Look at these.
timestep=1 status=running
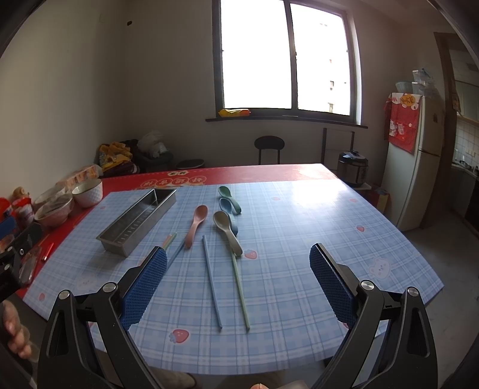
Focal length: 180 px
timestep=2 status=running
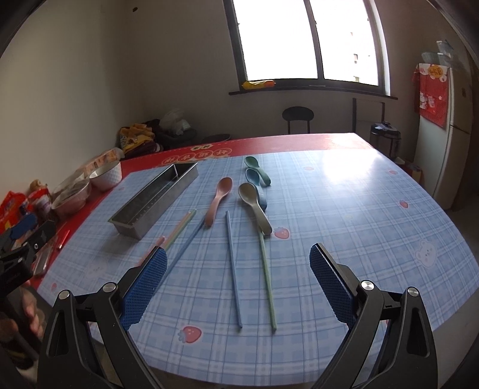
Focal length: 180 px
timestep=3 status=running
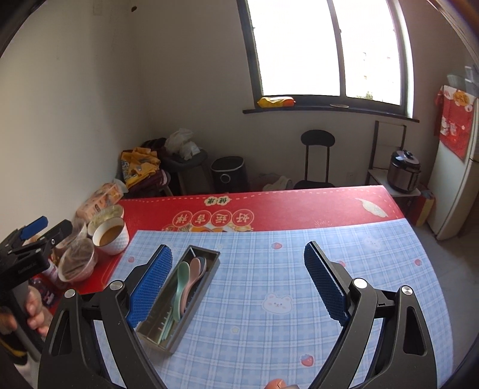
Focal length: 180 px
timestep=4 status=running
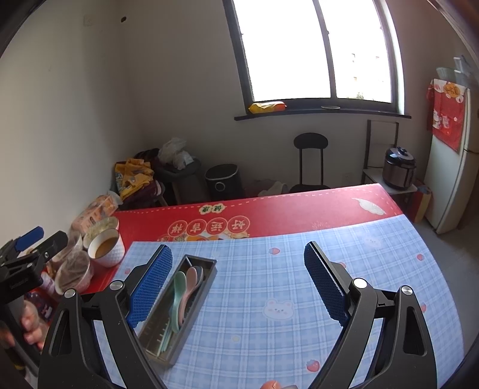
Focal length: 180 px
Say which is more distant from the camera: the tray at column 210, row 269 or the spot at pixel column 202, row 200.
the spot at pixel column 202, row 200

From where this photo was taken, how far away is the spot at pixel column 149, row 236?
0.615 meters

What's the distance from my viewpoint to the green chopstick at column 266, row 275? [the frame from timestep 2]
0.235 meters

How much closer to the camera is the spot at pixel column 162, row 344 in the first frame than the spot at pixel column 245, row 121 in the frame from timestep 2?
1.205 meters

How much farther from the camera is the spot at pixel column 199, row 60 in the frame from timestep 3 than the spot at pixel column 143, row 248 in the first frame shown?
0.623 meters

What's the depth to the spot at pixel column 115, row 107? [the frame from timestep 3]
0.918 meters

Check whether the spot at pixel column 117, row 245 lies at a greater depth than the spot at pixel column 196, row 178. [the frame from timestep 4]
no

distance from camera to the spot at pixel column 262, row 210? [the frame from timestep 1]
0.511 meters

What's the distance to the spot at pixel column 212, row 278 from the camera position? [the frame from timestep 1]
0.304 meters

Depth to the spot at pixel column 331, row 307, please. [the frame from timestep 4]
0.069 meters

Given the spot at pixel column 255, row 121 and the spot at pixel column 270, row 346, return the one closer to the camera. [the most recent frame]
the spot at pixel column 270, row 346

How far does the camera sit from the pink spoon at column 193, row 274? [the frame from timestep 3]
0.408 meters

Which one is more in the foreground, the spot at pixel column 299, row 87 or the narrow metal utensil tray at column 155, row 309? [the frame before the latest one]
the narrow metal utensil tray at column 155, row 309

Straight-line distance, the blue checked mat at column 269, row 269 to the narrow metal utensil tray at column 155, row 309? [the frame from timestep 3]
0.297 meters

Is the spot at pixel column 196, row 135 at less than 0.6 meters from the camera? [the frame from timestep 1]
no

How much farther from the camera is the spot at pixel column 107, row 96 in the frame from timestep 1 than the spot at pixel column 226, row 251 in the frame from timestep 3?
0.534 meters

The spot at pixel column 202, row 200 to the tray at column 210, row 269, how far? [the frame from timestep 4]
1.179 meters

